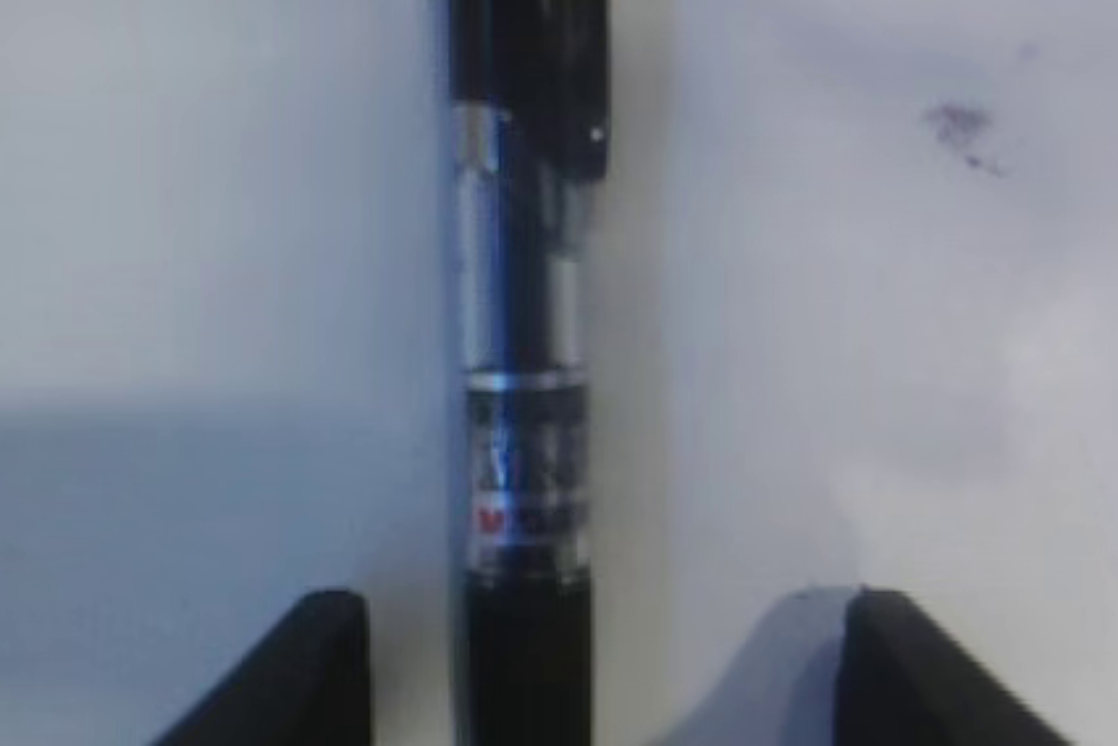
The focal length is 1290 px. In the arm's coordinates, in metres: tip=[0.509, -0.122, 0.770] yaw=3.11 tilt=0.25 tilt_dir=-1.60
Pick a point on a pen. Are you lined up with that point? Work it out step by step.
Pen: pixel (526, 518)
Where the gripper would land: (602, 688)
Gap right in the picture ~ -0.007 m
Gap up in the picture ~ 0.019 m
Picture right, in the arm's axes = (cos(yaw), sin(yaw)) = (cos(3.11), sin(3.11)) = (-1.000, 0.032)
Picture up, in the arm's axes = (-sin(yaw), cos(yaw)) = (-0.032, -1.000)
Move = gap right * picture right + gap up * picture up = -0.007 * (-1.000, 0.032) + 0.019 * (-0.032, -1.000) = (0.006, -0.019) m
Goal = tip + move = (0.509, -0.122) + (0.006, -0.019) = (0.515, -0.141) m
Distance to move = sqrt(0.006**2 + (-0.019)**2) = 0.01992 m
Lined up (within 0.02 m)? 0.01992 < 0.02, so yes
